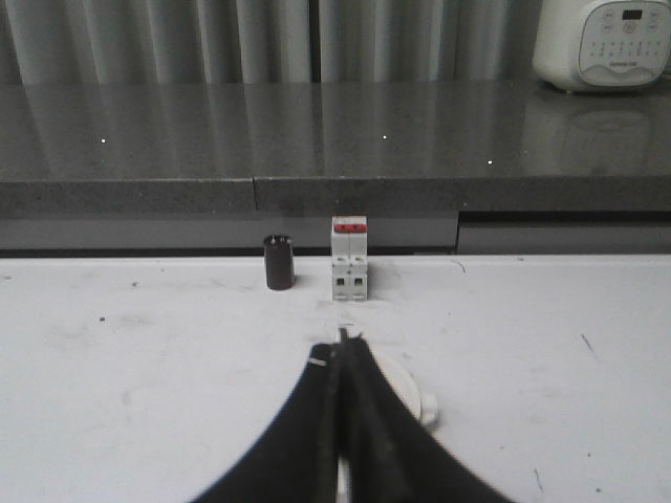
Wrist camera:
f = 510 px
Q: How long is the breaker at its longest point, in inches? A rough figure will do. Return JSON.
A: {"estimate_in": 3}
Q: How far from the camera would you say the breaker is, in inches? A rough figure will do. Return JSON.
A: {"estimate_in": 20}
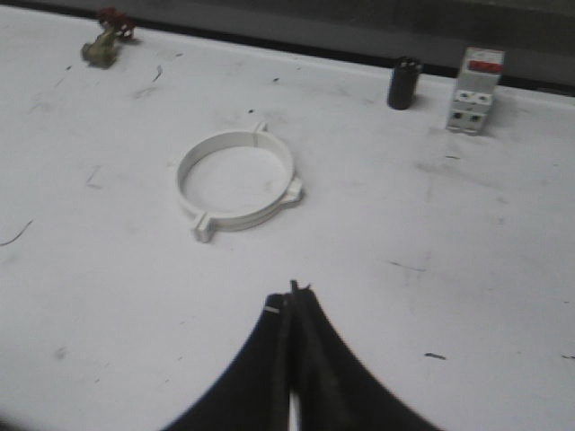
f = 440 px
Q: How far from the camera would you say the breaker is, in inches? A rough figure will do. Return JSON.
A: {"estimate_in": 17}
